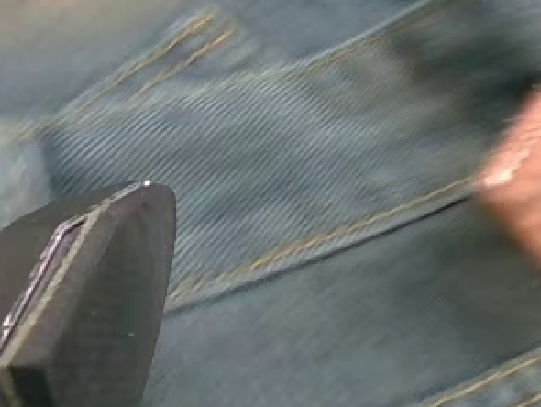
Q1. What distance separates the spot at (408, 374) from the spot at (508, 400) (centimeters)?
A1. 2.0 centimeters.

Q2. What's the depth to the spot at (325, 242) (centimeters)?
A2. 14.7 centimeters.

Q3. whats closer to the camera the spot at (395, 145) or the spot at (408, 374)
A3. The spot at (408, 374).

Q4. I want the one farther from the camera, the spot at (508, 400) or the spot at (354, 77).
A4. The spot at (354, 77).

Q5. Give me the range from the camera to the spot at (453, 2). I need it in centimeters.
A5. 16.4 centimeters.

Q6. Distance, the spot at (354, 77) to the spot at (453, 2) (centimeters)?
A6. 2.9 centimeters.

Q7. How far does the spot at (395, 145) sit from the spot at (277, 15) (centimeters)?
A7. 4.5 centimeters.

